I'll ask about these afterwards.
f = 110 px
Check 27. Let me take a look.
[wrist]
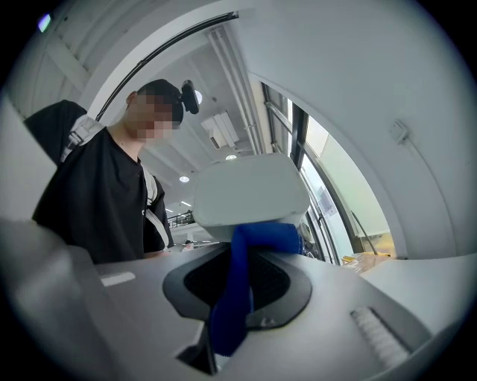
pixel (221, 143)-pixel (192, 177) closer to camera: pixel (221, 143)
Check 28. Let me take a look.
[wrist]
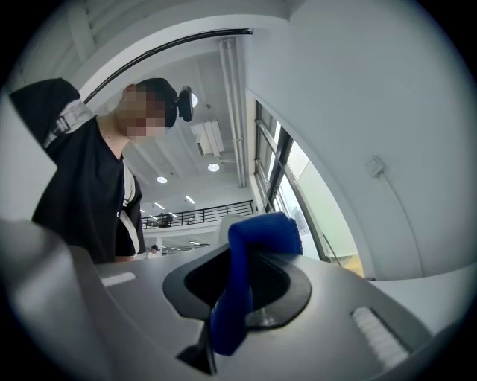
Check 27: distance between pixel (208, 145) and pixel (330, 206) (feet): 16
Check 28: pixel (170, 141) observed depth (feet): 13
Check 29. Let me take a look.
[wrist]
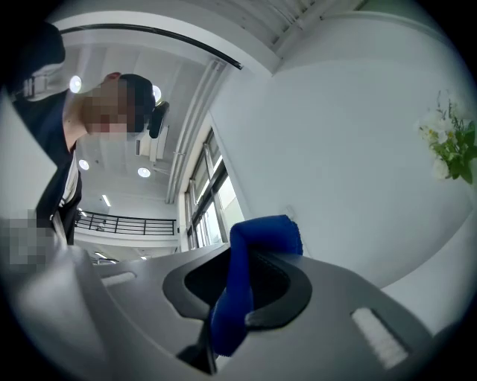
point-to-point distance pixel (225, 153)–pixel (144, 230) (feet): 17
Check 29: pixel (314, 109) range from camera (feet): 2
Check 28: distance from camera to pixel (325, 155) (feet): 2
